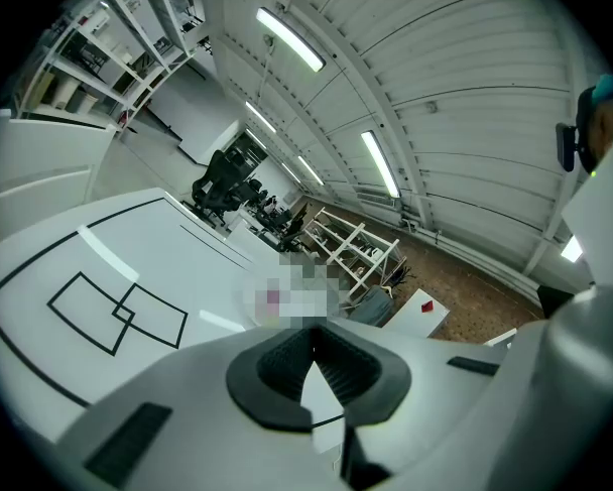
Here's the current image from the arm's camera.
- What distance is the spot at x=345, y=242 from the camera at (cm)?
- 314.0 centimetres
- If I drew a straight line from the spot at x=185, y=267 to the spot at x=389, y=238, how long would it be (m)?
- 3.432 metres
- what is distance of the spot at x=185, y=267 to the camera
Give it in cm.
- 27.1 centimetres
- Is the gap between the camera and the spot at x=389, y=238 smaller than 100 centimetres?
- No
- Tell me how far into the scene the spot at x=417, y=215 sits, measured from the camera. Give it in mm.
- 2560 millimetres
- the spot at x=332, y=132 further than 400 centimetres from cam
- No
